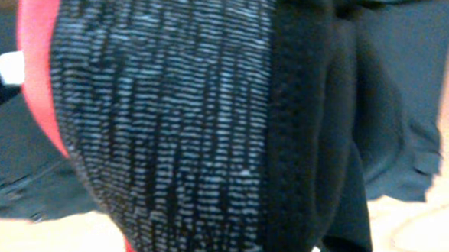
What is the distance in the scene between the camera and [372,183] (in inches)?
10.22

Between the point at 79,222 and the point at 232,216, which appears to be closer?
the point at 232,216

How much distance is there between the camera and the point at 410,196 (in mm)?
279

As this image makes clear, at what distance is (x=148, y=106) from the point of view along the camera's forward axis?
0.231 feet

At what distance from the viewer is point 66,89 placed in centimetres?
7.1

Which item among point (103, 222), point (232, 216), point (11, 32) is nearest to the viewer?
point (232, 216)

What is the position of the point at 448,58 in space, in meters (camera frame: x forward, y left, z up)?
(0.237, -0.224, 0.068)

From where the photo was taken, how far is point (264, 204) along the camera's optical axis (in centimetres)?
6.8

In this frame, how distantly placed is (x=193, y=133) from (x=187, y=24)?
0.106 feet

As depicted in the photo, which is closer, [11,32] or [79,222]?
[11,32]

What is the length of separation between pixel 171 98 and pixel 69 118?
0.098ft

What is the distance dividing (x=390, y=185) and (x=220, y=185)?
277 mm

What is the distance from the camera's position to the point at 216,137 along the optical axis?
0.071m

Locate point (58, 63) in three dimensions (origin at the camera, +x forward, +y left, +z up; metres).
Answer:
(0.070, 0.046, 0.018)

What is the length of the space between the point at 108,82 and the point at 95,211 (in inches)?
10.80

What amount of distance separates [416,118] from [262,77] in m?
0.263

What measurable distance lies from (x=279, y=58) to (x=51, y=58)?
0.214ft

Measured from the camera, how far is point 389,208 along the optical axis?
28.6cm

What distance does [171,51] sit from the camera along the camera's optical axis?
0.072 metres

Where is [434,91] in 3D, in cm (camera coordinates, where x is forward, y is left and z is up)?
(24.7, -21.7, 3.6)

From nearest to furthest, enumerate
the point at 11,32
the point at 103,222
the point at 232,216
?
1. the point at 232,216
2. the point at 11,32
3. the point at 103,222

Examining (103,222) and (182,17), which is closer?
(182,17)

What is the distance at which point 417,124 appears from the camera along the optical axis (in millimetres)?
256
